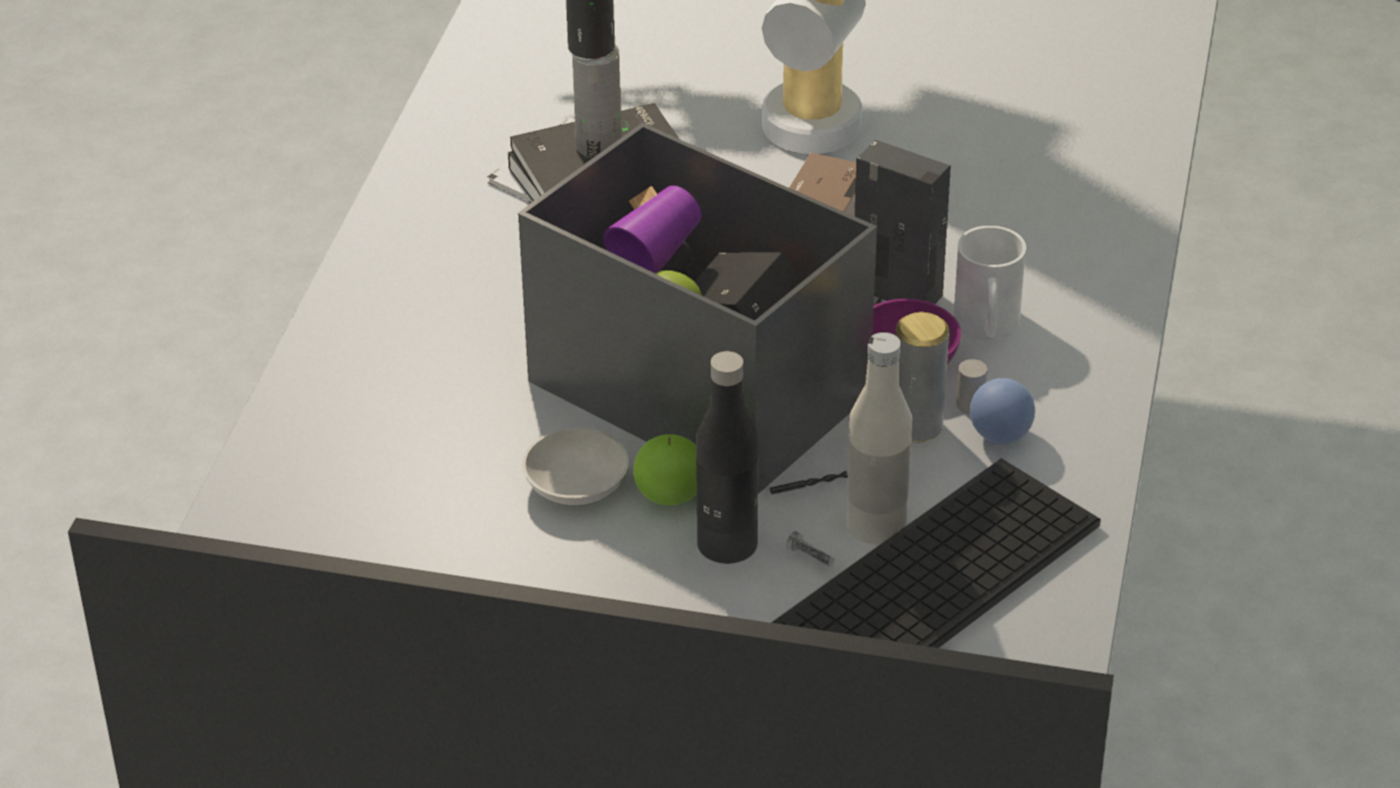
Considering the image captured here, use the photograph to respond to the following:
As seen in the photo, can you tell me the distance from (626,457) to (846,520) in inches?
9.08

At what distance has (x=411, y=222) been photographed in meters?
3.260

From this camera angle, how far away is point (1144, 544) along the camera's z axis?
4.120 meters

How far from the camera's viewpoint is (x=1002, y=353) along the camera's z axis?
10.080ft

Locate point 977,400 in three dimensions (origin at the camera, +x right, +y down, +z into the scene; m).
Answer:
(0.282, 0.007, 2.932)

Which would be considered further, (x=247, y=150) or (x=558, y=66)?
(x=247, y=150)

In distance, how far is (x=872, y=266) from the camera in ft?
9.537

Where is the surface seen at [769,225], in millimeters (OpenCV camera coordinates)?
(72, -173, 2972)

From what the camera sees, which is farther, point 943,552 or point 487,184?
point 487,184

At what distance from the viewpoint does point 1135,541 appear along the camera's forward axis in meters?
4.125

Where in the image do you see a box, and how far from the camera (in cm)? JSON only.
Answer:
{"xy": [905, 219], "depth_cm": 305.9}

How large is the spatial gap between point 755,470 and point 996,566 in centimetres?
25.3

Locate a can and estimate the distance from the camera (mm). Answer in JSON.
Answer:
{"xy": [597, 103], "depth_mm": 3209}

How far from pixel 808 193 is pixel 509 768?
808 mm

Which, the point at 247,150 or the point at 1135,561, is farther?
the point at 247,150

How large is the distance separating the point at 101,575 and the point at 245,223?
7.020 ft

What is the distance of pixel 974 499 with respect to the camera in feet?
9.419

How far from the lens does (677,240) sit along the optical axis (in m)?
2.915

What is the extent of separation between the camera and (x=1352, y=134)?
192.79 inches
